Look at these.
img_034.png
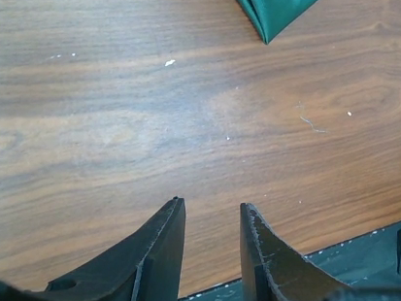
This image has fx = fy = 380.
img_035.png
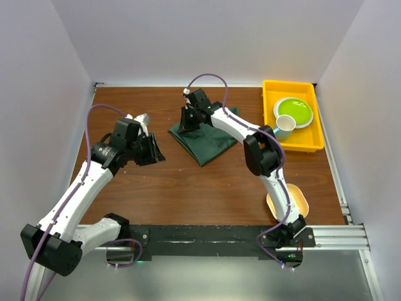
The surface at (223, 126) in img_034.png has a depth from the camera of 34.7 cm.
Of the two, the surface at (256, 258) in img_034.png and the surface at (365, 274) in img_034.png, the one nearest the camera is the surface at (256, 258) in img_034.png.
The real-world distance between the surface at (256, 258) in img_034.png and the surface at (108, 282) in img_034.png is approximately 3.4 cm.
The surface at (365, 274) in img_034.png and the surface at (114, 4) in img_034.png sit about 44.2 cm from each other.
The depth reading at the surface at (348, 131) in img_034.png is 41.3 cm.
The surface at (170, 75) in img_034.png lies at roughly 31.5 cm from the camera.
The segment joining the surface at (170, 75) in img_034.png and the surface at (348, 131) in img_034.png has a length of 21.8 cm.
